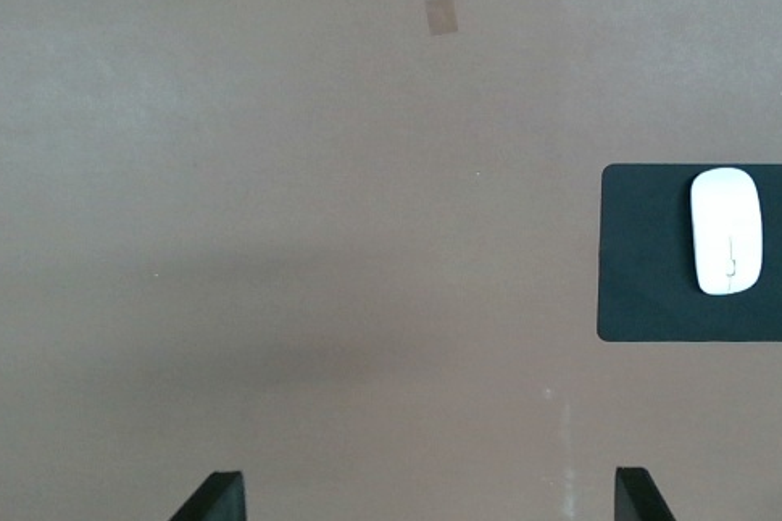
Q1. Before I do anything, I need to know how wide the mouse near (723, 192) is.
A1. 5.9 centimeters.

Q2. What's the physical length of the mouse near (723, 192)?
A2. 10.8 centimeters.

